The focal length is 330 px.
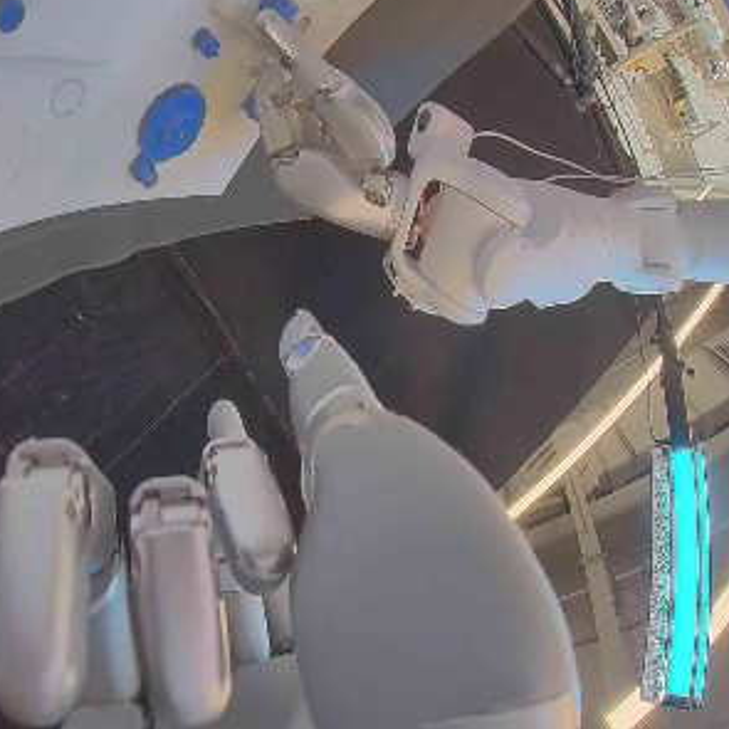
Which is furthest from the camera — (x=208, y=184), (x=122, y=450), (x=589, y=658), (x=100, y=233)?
(x=589, y=658)

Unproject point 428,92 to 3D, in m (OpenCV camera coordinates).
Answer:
(0.146, -0.477, 0.656)

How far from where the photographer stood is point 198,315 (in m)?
0.840

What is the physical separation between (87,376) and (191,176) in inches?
21.55

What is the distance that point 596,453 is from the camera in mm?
3088

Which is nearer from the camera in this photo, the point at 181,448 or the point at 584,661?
the point at 181,448

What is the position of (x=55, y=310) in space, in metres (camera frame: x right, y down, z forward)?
(-0.672, -0.139, 0.545)

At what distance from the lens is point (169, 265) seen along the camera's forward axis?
0.784 m

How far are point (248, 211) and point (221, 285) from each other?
40.5cm

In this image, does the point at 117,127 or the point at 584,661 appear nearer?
the point at 117,127

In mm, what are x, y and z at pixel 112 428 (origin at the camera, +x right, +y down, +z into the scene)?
(-589, 95, 634)

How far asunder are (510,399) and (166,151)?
4.061ft

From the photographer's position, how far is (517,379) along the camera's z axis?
1206mm

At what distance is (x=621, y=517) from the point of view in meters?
2.329

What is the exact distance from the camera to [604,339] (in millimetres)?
1258

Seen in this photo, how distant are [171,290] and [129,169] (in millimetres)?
623

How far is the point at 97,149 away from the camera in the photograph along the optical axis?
0.190 metres

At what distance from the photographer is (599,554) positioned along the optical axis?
77.92 inches

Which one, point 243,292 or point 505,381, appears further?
point 505,381

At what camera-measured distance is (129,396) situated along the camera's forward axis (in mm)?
677

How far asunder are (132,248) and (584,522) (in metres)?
2.972

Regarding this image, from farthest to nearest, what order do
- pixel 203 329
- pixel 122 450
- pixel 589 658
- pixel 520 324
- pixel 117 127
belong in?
pixel 589 658 → pixel 520 324 → pixel 203 329 → pixel 122 450 → pixel 117 127

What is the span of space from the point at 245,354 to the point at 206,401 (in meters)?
0.175
